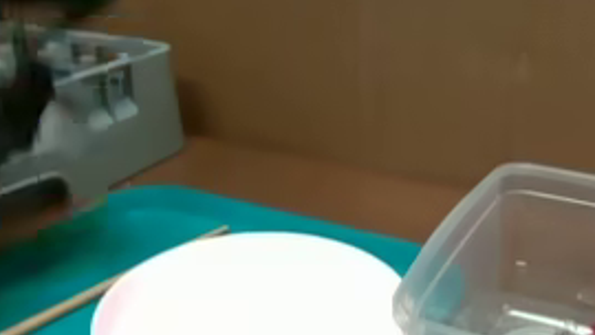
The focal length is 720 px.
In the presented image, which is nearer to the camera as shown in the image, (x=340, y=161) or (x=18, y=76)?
(x=18, y=76)

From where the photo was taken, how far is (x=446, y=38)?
60.1 centimetres

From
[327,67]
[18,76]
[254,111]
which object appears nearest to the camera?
[18,76]

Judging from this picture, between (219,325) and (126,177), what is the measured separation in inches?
10.88

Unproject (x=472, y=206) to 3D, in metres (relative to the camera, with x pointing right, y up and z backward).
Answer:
(0.090, -0.020, -0.357)

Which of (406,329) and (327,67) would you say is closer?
(406,329)

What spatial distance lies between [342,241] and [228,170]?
0.203 meters

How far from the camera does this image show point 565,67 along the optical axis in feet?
1.832

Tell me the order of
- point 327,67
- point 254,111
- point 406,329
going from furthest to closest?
1. point 254,111
2. point 327,67
3. point 406,329

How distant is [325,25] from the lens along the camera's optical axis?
656mm

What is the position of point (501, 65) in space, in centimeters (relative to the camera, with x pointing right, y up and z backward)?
(17.1, 8.5, -58.5)

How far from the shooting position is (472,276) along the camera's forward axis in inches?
14.77

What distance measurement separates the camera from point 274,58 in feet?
2.289

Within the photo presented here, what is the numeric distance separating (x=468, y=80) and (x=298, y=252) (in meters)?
0.229

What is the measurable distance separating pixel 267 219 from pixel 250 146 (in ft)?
0.657

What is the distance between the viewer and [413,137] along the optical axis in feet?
2.135

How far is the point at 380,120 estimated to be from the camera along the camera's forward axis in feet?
2.172

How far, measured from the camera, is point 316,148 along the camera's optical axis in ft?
2.334

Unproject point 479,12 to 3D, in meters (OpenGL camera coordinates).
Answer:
(0.150, 0.127, -0.579)

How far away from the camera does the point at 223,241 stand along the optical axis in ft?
1.627

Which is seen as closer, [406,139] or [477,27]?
[477,27]

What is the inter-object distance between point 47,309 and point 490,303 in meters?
0.275

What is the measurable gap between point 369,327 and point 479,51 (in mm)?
281
